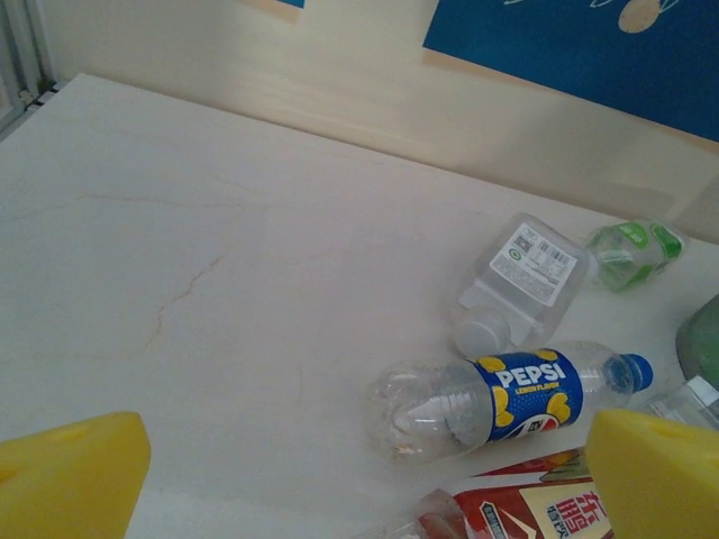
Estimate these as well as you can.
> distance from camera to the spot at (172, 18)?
43.7 centimeters
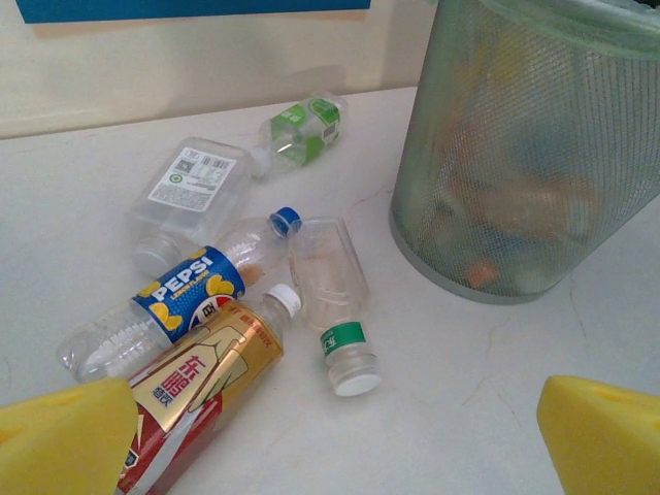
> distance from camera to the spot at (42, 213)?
42.4 centimeters
